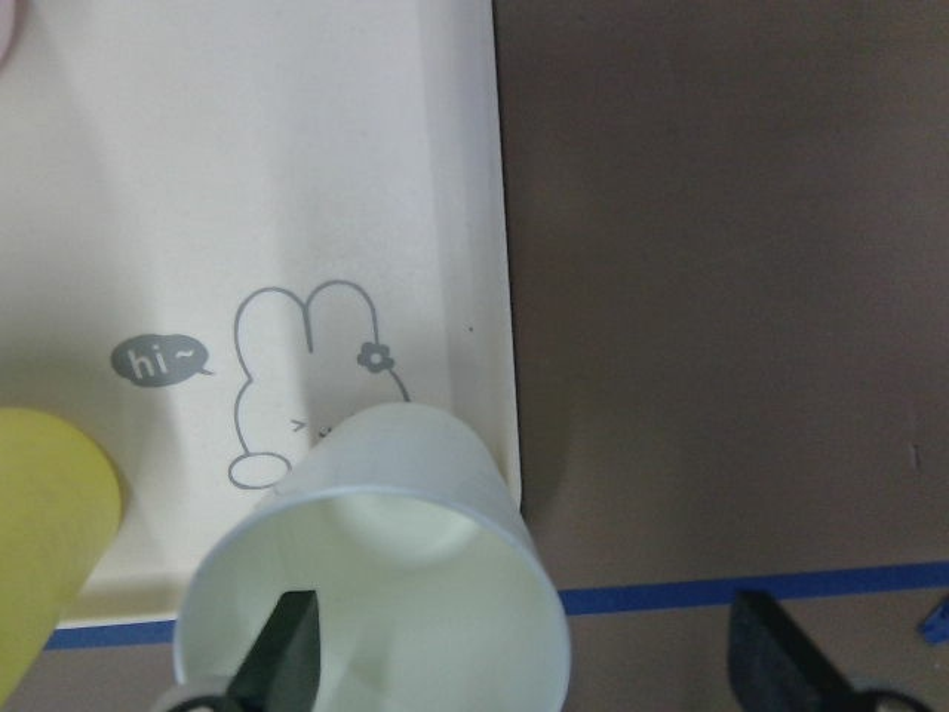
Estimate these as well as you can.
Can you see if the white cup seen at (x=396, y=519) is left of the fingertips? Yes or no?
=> Yes.
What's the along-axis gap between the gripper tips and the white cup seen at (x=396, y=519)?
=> 5.8 centimetres.
